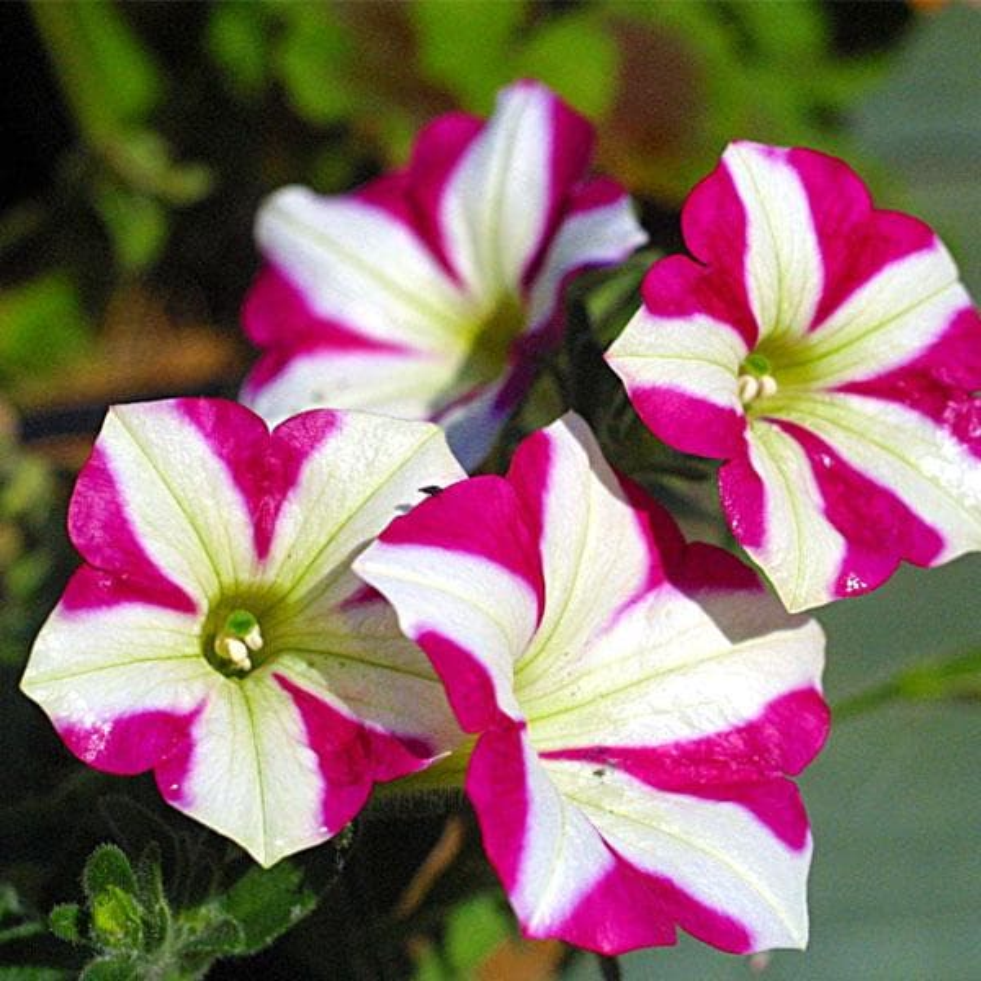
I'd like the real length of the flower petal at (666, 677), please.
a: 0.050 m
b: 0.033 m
b: 0.033 m
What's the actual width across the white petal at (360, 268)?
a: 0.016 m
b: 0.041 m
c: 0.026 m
a: 0.016 m
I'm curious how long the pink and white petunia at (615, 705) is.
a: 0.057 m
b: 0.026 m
a: 0.057 m
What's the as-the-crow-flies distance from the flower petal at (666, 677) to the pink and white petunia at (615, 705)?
0.006 m
